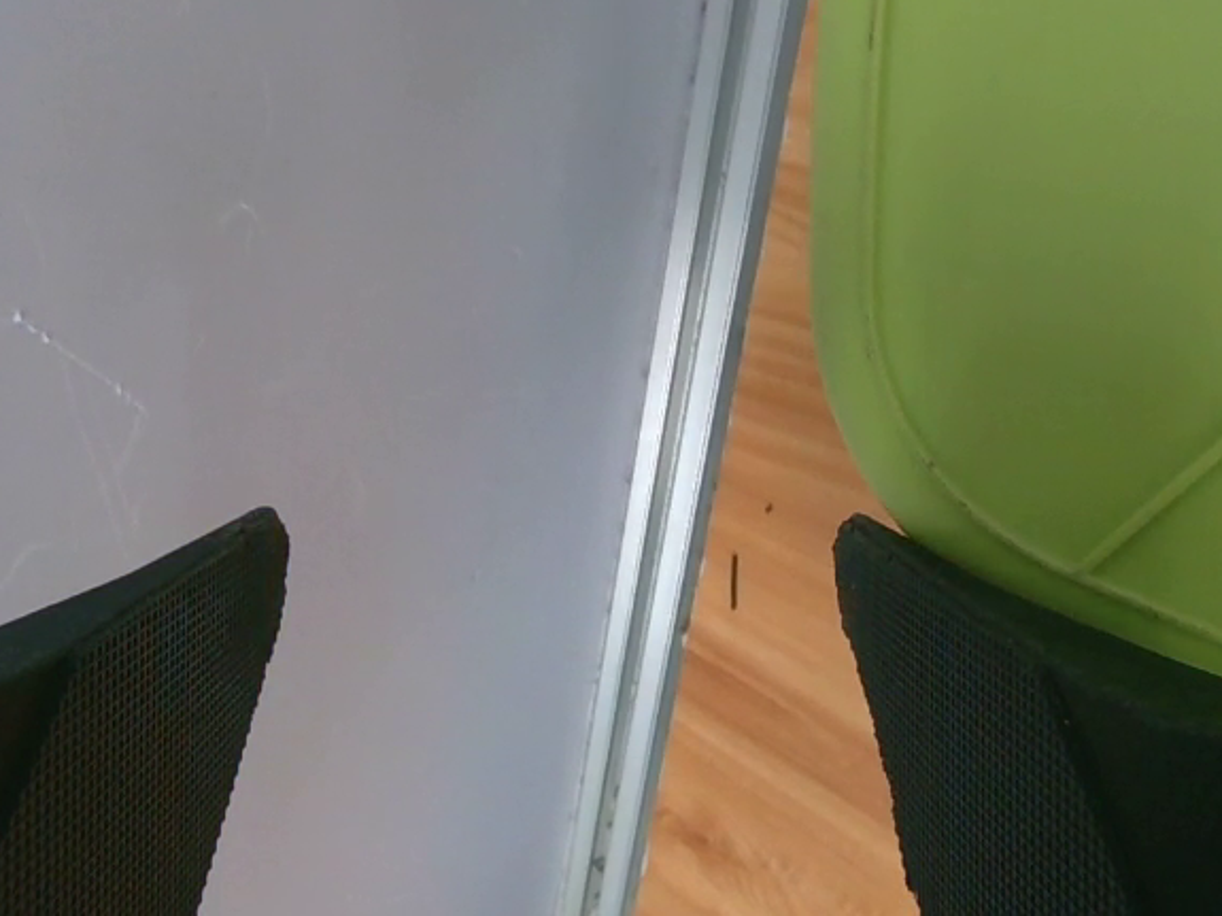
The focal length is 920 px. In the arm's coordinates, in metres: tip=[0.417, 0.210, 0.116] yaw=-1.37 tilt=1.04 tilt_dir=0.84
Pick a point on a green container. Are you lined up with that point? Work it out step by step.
Green container: pixel (1131, 81)
Going straight down, the gripper lands at: (854, 468)
Gap right in the picture ≈ 0.073 m
Gap up in the picture ≈ 0.063 m
Picture right, in the arm's axes = (cos(yaw), sin(yaw)) = (cos(-1.37), sin(-1.37)) = (0.199, -0.980)
Picture up, in the arm's axes = (-sin(yaw), cos(yaw)) = (0.980, 0.199)
Move = gap right × picture right + gap up × picture up = 0.073 × (0.199, -0.980) + 0.063 × (0.980, 0.199) = (0.076, -0.059) m
Target = tip + move = (0.417, 0.210) + (0.076, -0.059) = (0.493, 0.151) m
Length of the move = √(0.076² + (-0.059)²) = 0.096 m
Lined up (within 0.02 m)? 0.096 ≥ 0.02, so no
